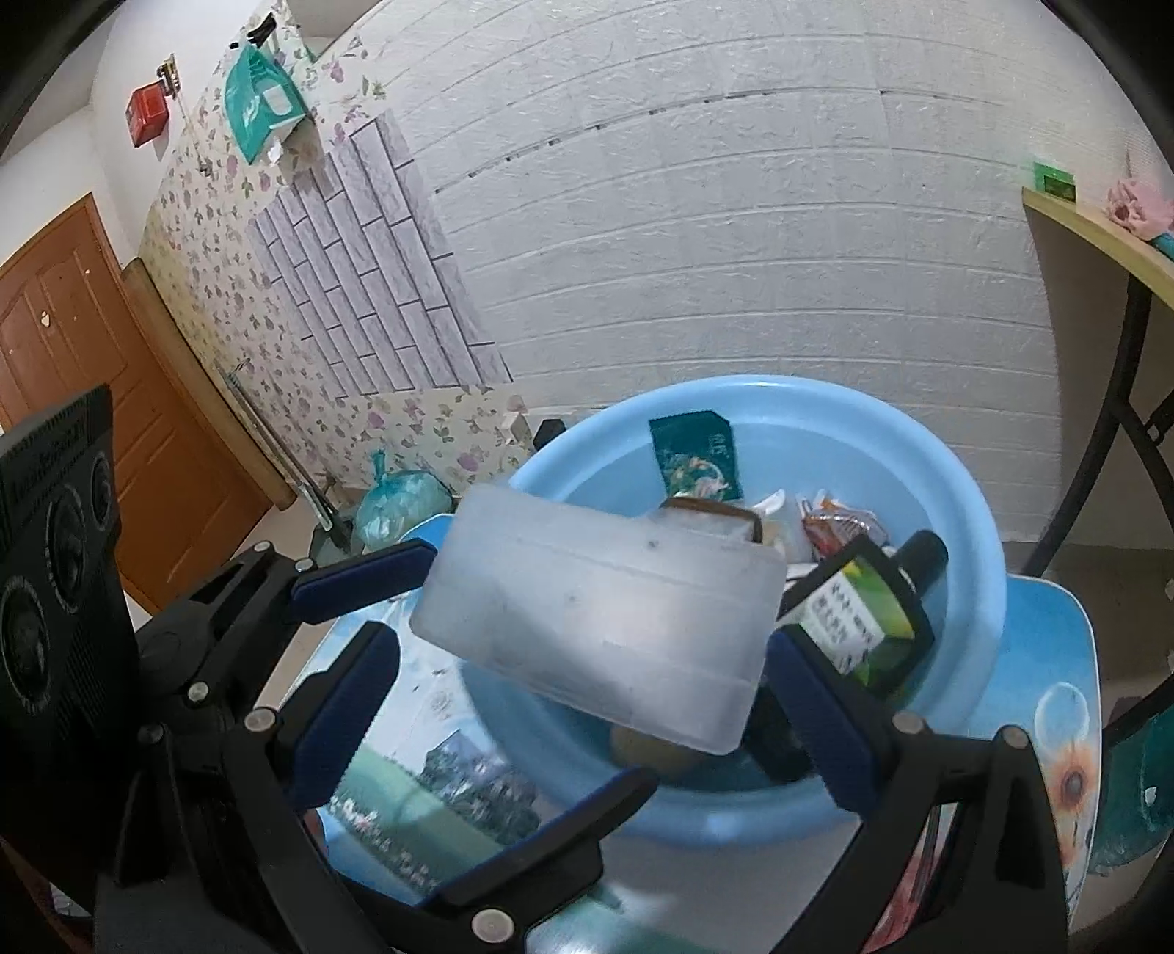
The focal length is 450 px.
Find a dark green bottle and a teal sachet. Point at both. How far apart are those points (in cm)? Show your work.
Dark green bottle: at (866, 616), depth ≈ 14.1 cm
Teal sachet: at (694, 456), depth ≈ 28.5 cm
Difference in the image plane ≈ 7.9 cm
Depth difference = 28.5 − 14.1 = 14.4 cm
Total distance = √(difference in the image plane² + depth difference²) = √(7.9² + 14.4²) = 16.4 cm
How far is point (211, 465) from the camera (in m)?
1.591
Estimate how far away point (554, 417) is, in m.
0.893
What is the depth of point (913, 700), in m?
0.121
